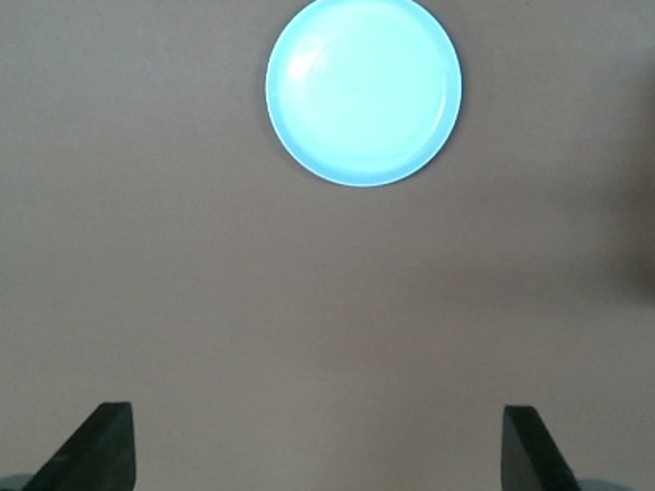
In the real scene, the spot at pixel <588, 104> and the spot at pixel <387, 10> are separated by 213 mm, point to point.
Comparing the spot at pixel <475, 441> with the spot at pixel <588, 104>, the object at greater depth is the spot at pixel <475, 441>.
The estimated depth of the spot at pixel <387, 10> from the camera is 571 mm.
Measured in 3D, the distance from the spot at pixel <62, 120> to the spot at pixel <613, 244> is 570 mm.
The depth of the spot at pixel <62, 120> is 637 mm.
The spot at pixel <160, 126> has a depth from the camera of 629 mm.
